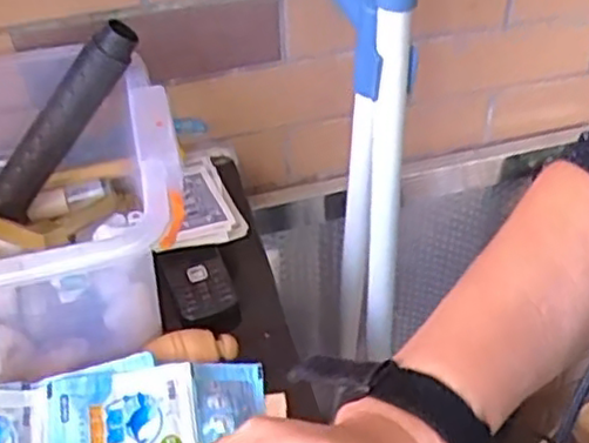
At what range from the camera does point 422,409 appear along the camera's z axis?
0.317 meters

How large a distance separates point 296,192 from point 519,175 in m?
0.230

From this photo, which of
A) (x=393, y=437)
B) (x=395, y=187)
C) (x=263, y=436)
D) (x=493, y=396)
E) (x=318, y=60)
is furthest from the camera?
(x=318, y=60)

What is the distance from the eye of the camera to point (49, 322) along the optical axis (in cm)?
52.5

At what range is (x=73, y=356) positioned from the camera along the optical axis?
541mm

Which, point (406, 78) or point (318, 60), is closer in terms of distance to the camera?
point (406, 78)

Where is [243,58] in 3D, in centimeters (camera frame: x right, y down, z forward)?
(-4.1, -13.2, 64.4)

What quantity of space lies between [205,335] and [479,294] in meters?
0.219

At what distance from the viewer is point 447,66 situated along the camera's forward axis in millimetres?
701

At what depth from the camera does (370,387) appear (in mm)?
327

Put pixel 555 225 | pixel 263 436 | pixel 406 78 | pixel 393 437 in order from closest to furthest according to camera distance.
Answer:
pixel 263 436
pixel 393 437
pixel 555 225
pixel 406 78

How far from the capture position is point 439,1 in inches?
25.48

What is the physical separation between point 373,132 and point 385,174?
0.043 meters

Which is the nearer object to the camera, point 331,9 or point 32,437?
point 32,437

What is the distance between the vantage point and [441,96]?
72.5cm

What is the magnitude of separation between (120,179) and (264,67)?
0.489 ft

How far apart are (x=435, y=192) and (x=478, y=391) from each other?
440 mm

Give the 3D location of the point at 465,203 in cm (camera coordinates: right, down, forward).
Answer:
(17.0, -1.7, 77.0)

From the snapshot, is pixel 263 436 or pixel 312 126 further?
pixel 312 126

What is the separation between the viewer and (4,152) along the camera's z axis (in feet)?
2.085

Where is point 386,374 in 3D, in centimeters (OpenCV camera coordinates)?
(3.9, 6.5, 32.9)

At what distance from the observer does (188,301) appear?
0.561m

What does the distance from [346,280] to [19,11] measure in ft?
1.124
